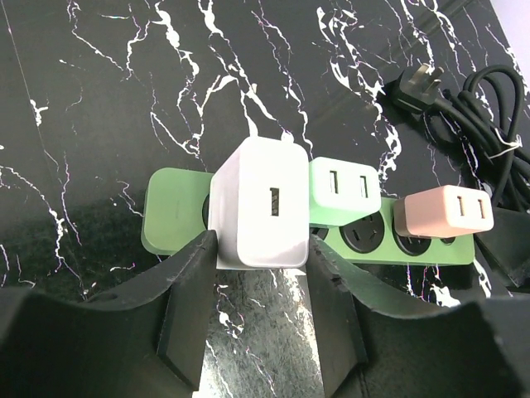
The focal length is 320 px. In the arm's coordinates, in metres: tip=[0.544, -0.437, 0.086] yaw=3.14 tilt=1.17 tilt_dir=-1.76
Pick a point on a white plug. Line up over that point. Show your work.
White plug: pixel (261, 203)
Going straight down, the gripper lands at: (262, 243)
Error right in the image ≈ -0.010 m
Error up in the image ≈ 0.013 m
Image right, in the arm's axes = (cos(yaw), sin(yaw)) = (cos(3.14), sin(3.14)) = (-1.000, 0.002)
Image up, in the arm's axes = (-sin(yaw), cos(yaw)) = (-0.002, -1.000)
Move = error right × image right + error up × image up = -0.010 × (-1.000, 0.002) + 0.013 × (-0.002, -1.000) = (0.010, -0.013) m
Goal = tip + move = (0.544, -0.437) + (0.010, -0.013) = (0.554, -0.450) m
Length of the move = √(0.010² + (-0.013)²) = 0.016 m
Lined up to begin with (within 0.02 m)? 0.016 < 0.02, so yes
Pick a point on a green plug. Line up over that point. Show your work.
Green plug: pixel (344, 191)
Going straight down, the gripper lands at: (262, 243)
Error right in the image ≈ 0.037 m
Error up in the image ≈ 0.027 m
Image right, in the arm's axes = (cos(yaw), sin(yaw)) = (cos(3.14), sin(3.14)) = (-1.000, 0.002)
Image up, in the arm's axes = (-sin(yaw), cos(yaw)) = (-0.002, -1.000)
Move = error right × image right + error up × image up = 0.037 × (-1.000, 0.002) + 0.027 × (-0.002, -1.000) = (-0.037, -0.027) m
Goal = tip + move = (0.544, -0.437) + (-0.037, -0.027) = (0.507, -0.464) m
Length of the move = √((-0.037)² + (-0.027)²) = 0.046 m
Lined up to begin with (within 0.02 m)? 0.046 ≥ 0.02, so no
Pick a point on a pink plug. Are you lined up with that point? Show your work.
Pink plug: pixel (443, 215)
Going straight down, the gripper lands at: (262, 243)
Error right in the image ≈ 0.110 m
Error up in the image ≈ 0.022 m
Image right, in the arm's axes = (cos(yaw), sin(yaw)) = (cos(3.14), sin(3.14)) = (-1.000, 0.002)
Image up, in the arm's axes = (-sin(yaw), cos(yaw)) = (-0.002, -1.000)
Move = error right × image right + error up × image up = 0.110 × (-1.000, 0.002) + 0.022 × (-0.002, -1.000) = (-0.110, -0.022) m
Goal = tip + move = (0.544, -0.437) + (-0.110, -0.022) = (0.434, -0.459) m
Length of the move = √((-0.110)² + (-0.022)²) = 0.112 m
Lined up (within 0.02 m)? 0.112 ≥ 0.02, so no
